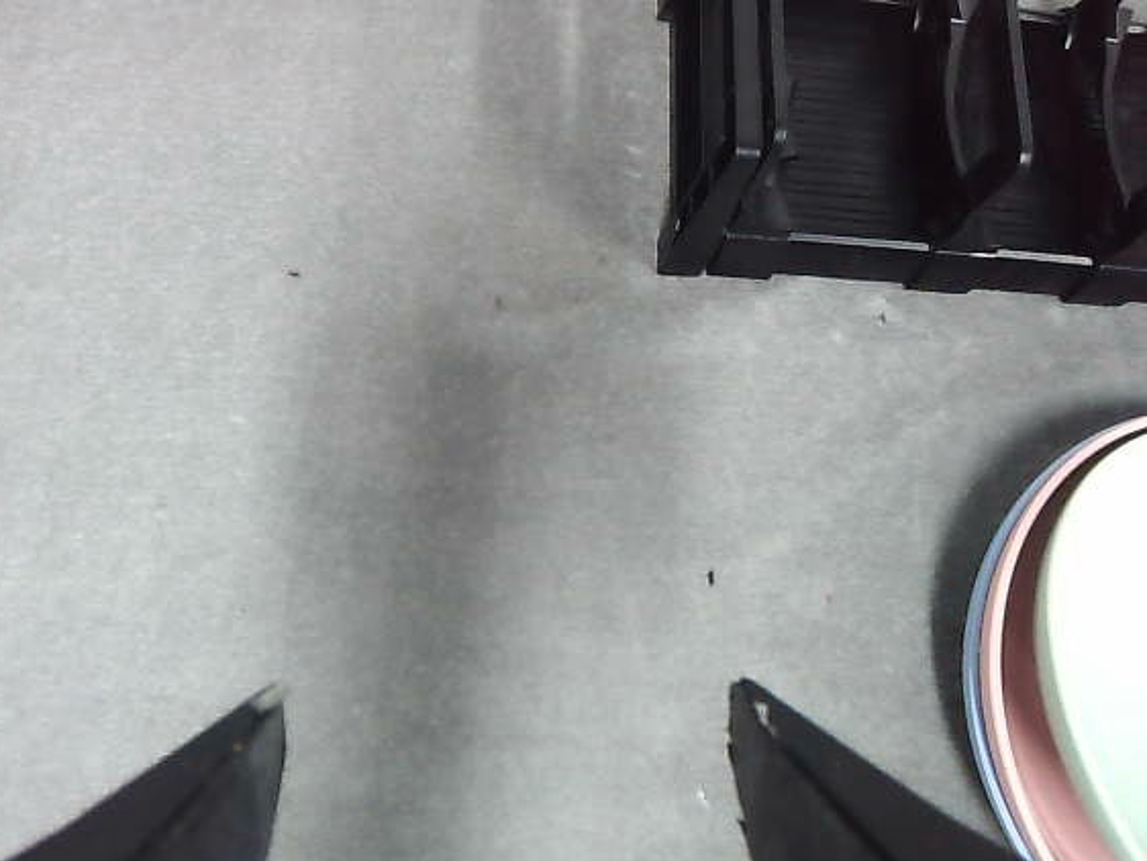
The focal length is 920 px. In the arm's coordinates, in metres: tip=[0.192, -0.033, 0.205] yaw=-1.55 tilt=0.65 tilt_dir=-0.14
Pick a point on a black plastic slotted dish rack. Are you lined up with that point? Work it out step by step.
Black plastic slotted dish rack: pixel (923, 143)
Where the gripper would land if lowered straight down: (448, 742)
Gap right in the image ≈ 0.182 m
Gap up in the image ≈ 0.223 m
Image right, in the arm's axes = (cos(yaw), sin(yaw)) = (cos(-1.55), sin(-1.55)) = (0.021, -1.000)
Image up, in the arm's axes = (-sin(yaw), cos(yaw)) = (1.000, 0.021)
Move = gap right × image right + gap up × image up = 0.182 × (0.021, -1.000) + 0.223 × (1.000, 0.021) = (0.227, -0.177) m
Target = tip + move = (0.192, -0.033) + (0.227, -0.177) = (0.419, -0.210) m
Length of the move = √(0.227² + (-0.177)²) = 0.288 m
Lined up (within 0.02 m)? 0.288 ≥ 0.02, so no
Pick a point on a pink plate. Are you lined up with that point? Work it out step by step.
Pink plate: pixel (1058, 831)
Where the gripper would land if lowered straight down: (448, 742)
Gap right in the image ≈ 0.198 m
Gap up in the image ≈ -0.029 m
Image right, in the arm's axes = (cos(yaw), sin(yaw)) = (cos(-1.55), sin(-1.55)) = (0.021, -1.000)
Image up, in the arm's axes = (-sin(yaw), cos(yaw)) = (1.000, 0.021)
Move = gap right × image right + gap up × image up = 0.198 × (0.021, -1.000) + (-0.029) × (1.000, 0.021) = (-0.025, -0.199) m
Target = tip + move = (0.192, -0.033) + (-0.025, -0.199) = (0.167, -0.232) m
Length of the move = √((-0.025)² + (-0.199)²) = 0.201 m
Lined up (within 0.02 m)? 0.201 ≥ 0.02, so no
